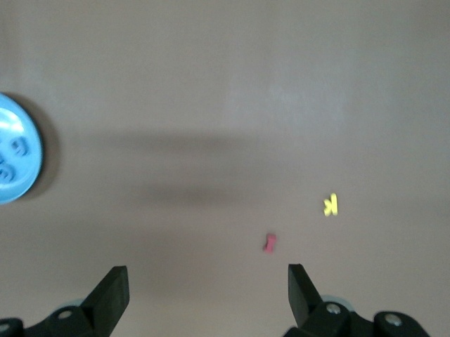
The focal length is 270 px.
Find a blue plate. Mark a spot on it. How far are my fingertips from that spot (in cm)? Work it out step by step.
Where the fingertips would meet: at (208, 268), depth ≈ 16.4 cm
Blue plate: at (21, 144), depth ≈ 47.5 cm
Ahead = object depth − fingertip depth = 47.5 − 16.4 = 31.1 cm
Right of the fingertips ≈ -35.0 cm
Down from the fingertips ≈ -10.5 cm
Distance = √(ahead² + right² + down²) = √(31.1² + (-35.0)² + (-10.5)²) = 48.0 cm
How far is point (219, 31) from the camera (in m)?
0.431
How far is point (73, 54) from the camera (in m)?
0.451
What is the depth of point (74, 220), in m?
0.503
